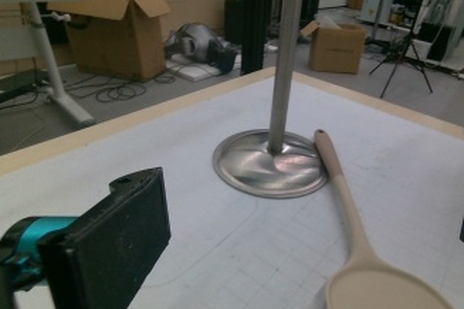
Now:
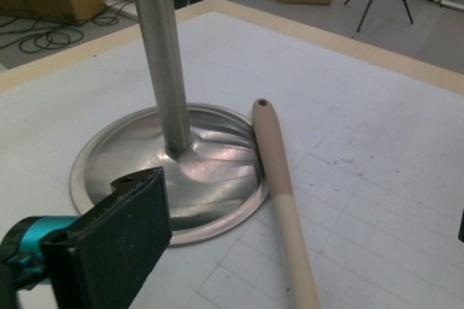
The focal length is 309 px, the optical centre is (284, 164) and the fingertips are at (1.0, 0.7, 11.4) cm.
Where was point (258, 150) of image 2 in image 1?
[318, 158]
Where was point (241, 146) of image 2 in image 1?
[307, 156]
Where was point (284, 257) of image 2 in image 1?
[339, 209]
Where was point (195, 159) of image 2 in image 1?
[280, 160]
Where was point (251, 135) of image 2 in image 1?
[314, 148]
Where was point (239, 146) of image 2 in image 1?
[305, 156]
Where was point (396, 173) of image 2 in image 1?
[407, 177]
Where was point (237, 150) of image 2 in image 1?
[304, 158]
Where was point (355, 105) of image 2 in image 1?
[380, 138]
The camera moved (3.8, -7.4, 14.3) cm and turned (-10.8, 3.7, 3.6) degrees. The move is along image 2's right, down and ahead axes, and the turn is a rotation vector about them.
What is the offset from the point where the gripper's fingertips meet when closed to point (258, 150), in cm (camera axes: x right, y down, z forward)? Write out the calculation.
Same point in image 1: (318, 158)
Lens distortion: small
With the camera's turn undone = (318, 158) rotated by (10.8, -3.7, -3.6) degrees = (296, 97)
Disparity in y = 97 - 150 = -53 px
Pixels from centre = 97 - 164 = -67 px
Depth = (focal length * move down - pixels from centre * move ahead) / disparity = (309 * (-7.4) - (-67) * 14.3) / (-53) = (-2286.6 - (-958.1)) / (-53) = -1328.5 / (-53) = 25.1 cm
Right of the camera = (x - centre x) * depth / focal length = (258 - 284) * 25.1 / 309 = -2.1 cm
Down from the camera = (y - centre y) * depth / focal length = (150 - 164) * 25.1 / 309 = -1.1 cm
From the fingertips = (right, down, depth) - fingertips = (-2.1, -1.1, 25.1) - (1.0, 0.7, 11.4) = (-3.1, -1.8, 13.7) cm
Between the fingers? no
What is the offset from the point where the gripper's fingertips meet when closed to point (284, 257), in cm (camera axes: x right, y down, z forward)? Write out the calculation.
Same point in image 1: (339, 209)
Lens distortion: small
With the camera's turn undone = (339, 209) rotated by (10.8, -3.7, -3.6) degrees = (319, 147)
Disparity in y = 147 - 257 = -110 px
Pixels from centre = 147 - 164 = -17 px
Depth = (focal length * move down - pixels from centre * move ahead) / disparity = (309 * (-7.4) - (-17) * 14.3) / (-110) = (-2286.6 - (-243.1)) / (-110) = -2043.5 / (-110) = 18.6 cm
Right of the camera = (x - centre x) * depth / focal length = (284 - 284) * 18.6 / 309 = 0.0 cm
Down from the camera = (y - centre y) * depth / focal length = (257 - 164) * 18.6 / 309 = 5.6 cm
From the fingertips = (right, down, depth) - fingertips = (0.0, 5.6, 18.6) - (1.0, 0.7, 11.4) = (-1.0, 4.9, 7.2) cm
Between the fingers? no
